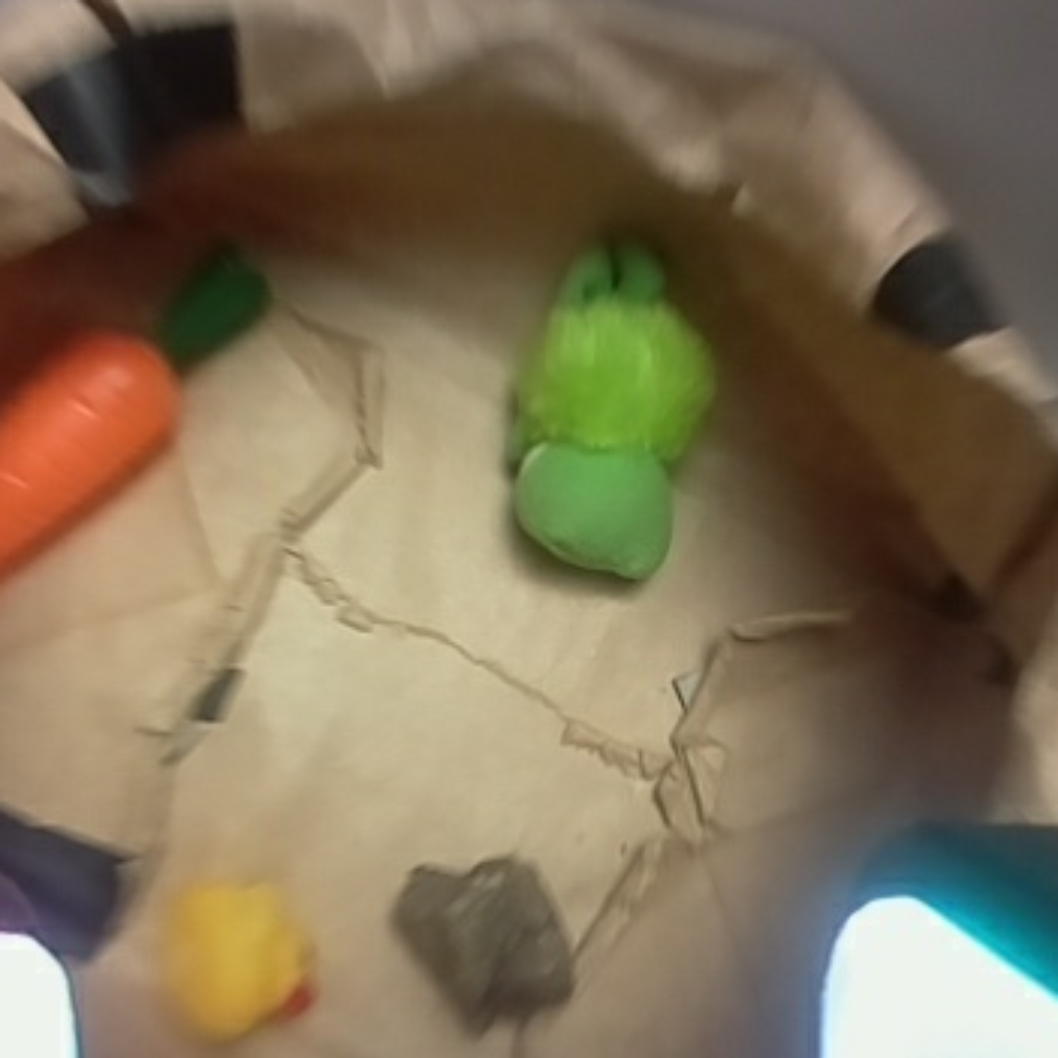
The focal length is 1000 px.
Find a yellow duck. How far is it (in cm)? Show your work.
Location: (236, 941)
Edge pixels: (238, 884), (238, 1038)
Apparent size = 1038 − 884 = 154 px
True size ≈ 3.1 cm
Distance = focal length × true size / apparent size = 1000 × 3.1 / 154 = 20.1 cm
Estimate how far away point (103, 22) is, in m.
0.163
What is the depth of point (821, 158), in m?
0.174
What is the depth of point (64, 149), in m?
0.169
